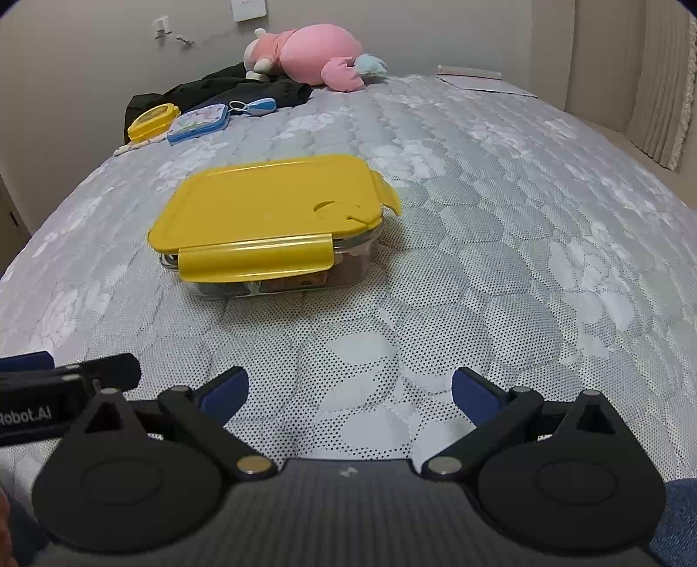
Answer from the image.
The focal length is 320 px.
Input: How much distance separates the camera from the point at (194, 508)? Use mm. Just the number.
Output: 41
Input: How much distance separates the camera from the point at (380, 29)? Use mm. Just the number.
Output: 916
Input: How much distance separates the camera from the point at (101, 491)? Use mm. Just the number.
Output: 38
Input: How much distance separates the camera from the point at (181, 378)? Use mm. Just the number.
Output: 220
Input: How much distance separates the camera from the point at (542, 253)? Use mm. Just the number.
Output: 286
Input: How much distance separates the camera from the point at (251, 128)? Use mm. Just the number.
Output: 623
